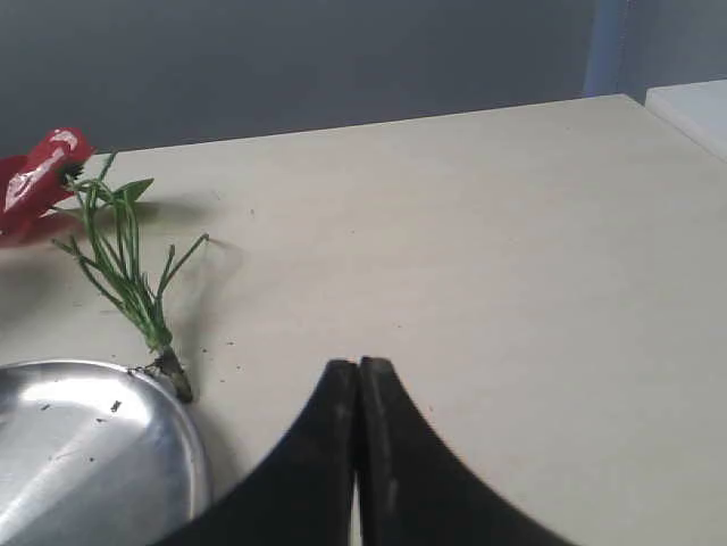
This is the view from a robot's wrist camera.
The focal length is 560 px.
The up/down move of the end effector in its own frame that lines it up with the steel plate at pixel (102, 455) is 14.7 centimetres down.
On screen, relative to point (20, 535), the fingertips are higher.
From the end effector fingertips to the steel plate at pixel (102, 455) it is 26.1 centimetres.
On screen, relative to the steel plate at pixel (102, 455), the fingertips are higher.
